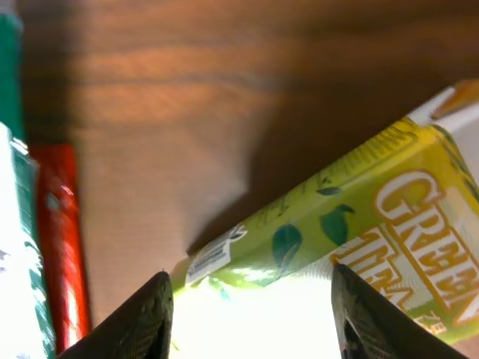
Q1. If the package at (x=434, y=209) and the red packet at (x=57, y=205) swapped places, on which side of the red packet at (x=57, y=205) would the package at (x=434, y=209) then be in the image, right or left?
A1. left

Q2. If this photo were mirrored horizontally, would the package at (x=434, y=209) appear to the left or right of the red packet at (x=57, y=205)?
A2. left

